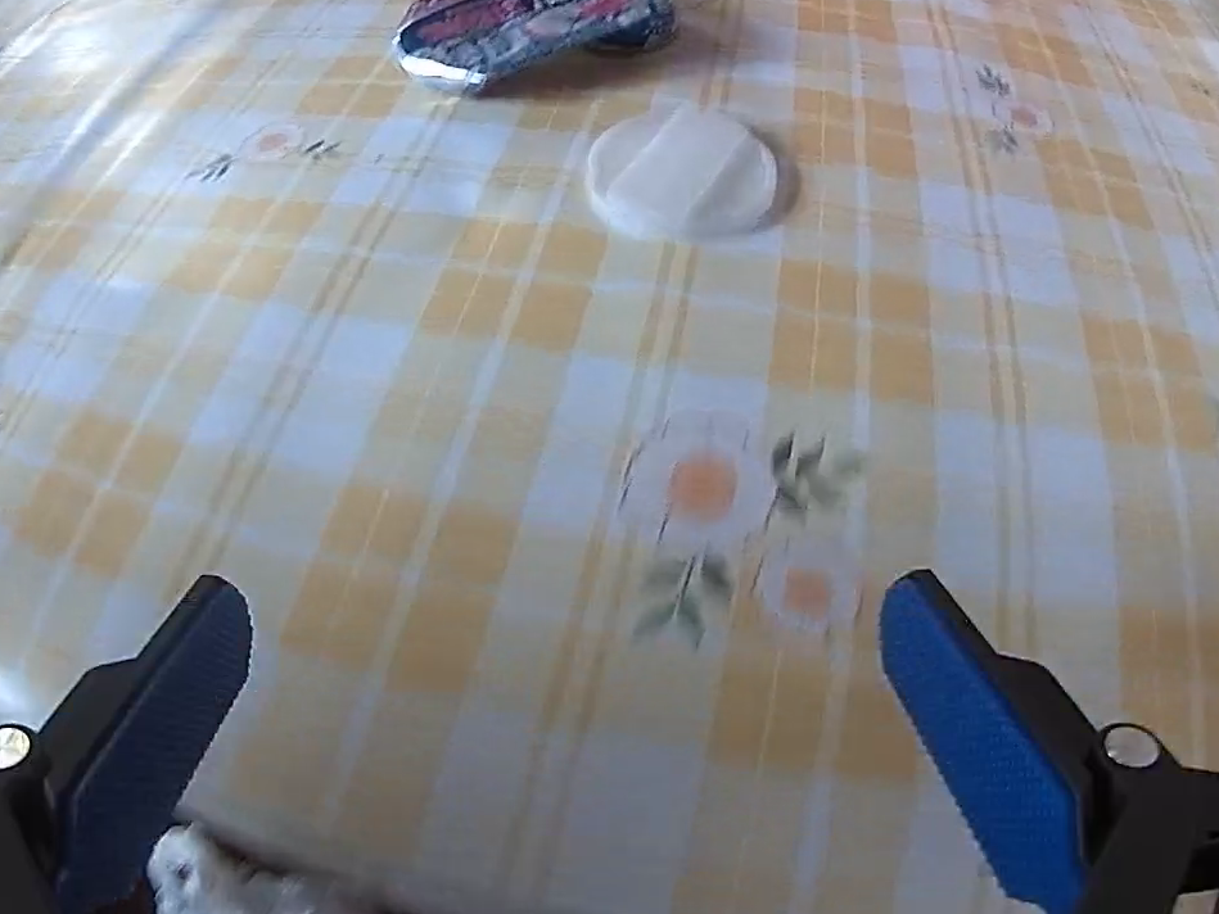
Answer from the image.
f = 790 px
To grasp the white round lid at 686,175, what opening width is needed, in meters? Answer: 0.074 meters.
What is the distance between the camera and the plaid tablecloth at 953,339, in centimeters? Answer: 21.9 centimeters.
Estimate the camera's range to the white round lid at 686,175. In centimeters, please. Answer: 26.1 centimeters.
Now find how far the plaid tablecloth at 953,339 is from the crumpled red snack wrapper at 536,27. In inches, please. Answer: 7.9 inches.
